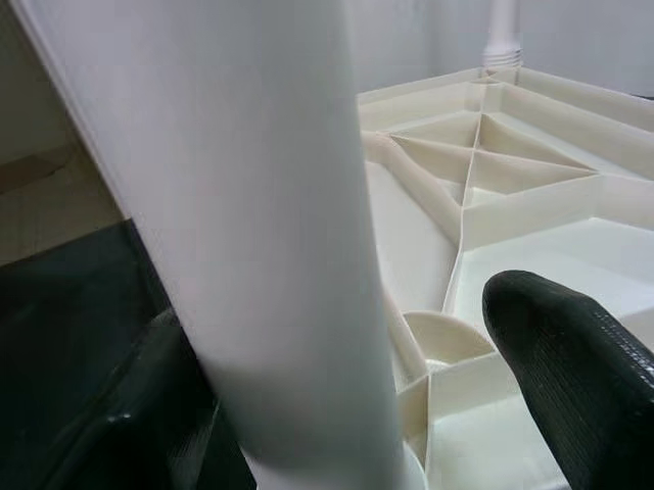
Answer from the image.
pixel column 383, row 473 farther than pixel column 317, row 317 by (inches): 0.9
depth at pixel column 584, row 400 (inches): 2.6
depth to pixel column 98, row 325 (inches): 12.7
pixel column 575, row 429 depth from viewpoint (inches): 2.7
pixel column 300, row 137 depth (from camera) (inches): 2.0
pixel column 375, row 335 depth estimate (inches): 2.7
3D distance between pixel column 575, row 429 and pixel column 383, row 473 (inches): 1.4
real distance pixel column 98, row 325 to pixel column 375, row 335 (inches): 12.6
